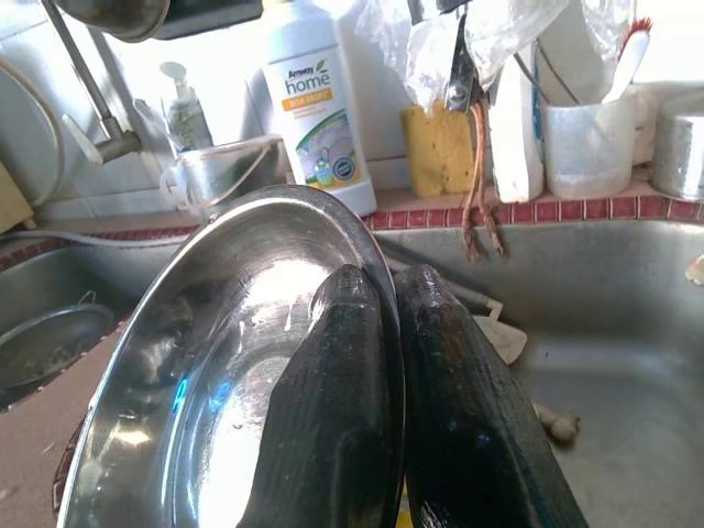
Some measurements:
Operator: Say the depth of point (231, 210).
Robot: 0.161 meters
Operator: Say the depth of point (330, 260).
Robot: 0.148 meters
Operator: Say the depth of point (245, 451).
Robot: 0.160 meters
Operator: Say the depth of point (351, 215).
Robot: 0.115 meters
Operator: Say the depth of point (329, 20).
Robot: 0.382 meters
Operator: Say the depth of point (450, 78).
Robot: 0.359 meters
